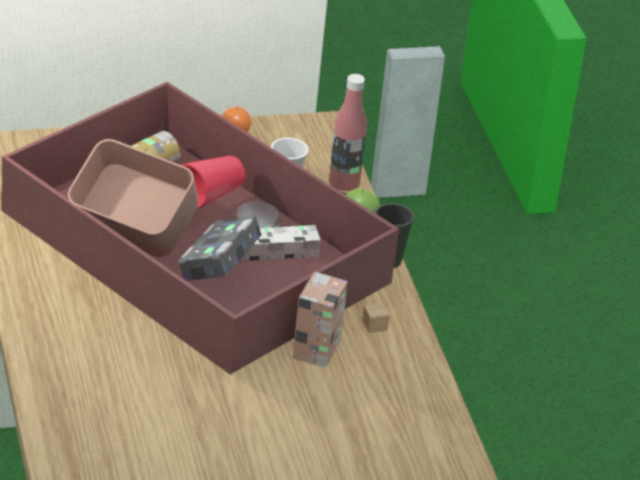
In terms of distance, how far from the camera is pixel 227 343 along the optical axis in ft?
13.021

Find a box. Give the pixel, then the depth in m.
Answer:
[319,319], 3.980 m

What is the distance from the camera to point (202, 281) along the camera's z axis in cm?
419.3

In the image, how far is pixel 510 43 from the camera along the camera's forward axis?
6.083 metres

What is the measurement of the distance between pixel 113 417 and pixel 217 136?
0.740 metres

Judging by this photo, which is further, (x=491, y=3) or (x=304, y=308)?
(x=491, y=3)

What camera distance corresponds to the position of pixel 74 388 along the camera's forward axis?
3936 millimetres

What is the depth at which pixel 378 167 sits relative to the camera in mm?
5993

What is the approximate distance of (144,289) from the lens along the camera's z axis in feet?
13.394

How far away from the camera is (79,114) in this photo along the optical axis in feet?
15.686

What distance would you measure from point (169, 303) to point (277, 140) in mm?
500

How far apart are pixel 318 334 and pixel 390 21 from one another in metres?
2.874

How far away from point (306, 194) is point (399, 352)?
0.387 m

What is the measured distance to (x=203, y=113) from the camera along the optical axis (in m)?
4.432

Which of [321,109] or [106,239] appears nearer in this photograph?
[106,239]

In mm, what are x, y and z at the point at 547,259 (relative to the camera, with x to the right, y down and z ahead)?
(564, 48, 5906)

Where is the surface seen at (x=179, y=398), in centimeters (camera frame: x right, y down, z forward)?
(-23.2, 26.2, 393.9)
